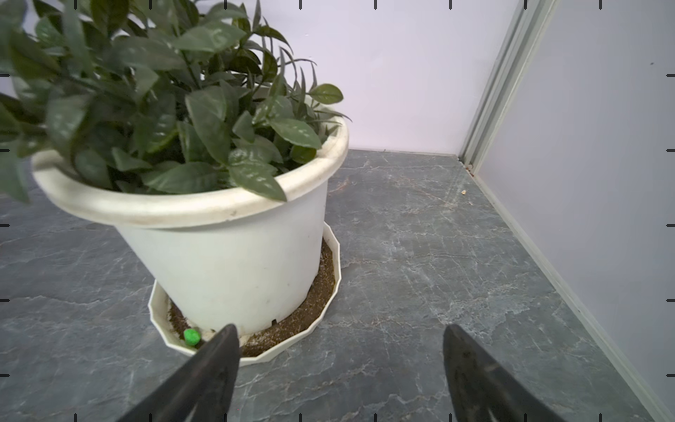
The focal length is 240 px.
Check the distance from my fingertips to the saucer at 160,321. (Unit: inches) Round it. 7 inches
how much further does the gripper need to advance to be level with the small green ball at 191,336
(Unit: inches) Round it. 2 inches
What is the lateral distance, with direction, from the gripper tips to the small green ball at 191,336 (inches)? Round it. Left 5 inches
